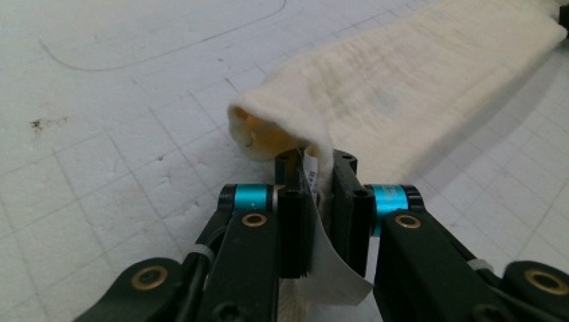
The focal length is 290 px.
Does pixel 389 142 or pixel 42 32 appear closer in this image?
pixel 389 142

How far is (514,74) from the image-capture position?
6.69 inches

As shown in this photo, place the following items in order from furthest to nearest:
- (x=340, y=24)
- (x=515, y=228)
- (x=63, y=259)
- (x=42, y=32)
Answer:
(x=340, y=24)
(x=42, y=32)
(x=515, y=228)
(x=63, y=259)

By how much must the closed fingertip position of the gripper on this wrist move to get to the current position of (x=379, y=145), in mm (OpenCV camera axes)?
(30, -14, 9)

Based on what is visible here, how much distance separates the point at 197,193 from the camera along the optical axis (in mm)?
112

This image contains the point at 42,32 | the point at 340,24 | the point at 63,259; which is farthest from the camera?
the point at 340,24

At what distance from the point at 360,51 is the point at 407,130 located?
50 millimetres

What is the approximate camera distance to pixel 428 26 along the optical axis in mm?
176

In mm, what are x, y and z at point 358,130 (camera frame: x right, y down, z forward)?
(32, -13, 127)

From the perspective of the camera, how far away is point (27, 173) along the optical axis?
10.7 cm

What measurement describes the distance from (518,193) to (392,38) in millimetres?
102

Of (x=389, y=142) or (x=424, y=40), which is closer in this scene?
(x=389, y=142)

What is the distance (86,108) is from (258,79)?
79mm

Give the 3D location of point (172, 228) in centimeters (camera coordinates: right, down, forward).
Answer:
(-4.0, 2.4, 10.3)

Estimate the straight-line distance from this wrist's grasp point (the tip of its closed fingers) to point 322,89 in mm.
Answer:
44

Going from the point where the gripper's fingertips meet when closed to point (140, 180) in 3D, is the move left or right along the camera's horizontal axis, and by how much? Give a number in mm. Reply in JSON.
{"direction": "left", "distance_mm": 65}

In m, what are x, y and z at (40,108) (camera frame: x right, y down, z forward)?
(-0.104, -0.023, 0.123)

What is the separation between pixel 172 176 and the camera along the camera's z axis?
0.375ft

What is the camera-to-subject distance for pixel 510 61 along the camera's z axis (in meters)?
0.174

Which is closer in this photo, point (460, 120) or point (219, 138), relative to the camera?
point (219, 138)

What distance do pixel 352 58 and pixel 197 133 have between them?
0.276 ft

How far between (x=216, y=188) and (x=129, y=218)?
1.26 inches

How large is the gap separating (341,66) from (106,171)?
4.40 inches

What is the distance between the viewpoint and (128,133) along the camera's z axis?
0.400 ft

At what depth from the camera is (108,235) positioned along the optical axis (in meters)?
0.099

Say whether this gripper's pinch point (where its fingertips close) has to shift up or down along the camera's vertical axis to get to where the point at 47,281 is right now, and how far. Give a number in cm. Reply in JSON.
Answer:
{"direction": "down", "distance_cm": 3.0}

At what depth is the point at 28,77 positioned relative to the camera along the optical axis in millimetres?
131
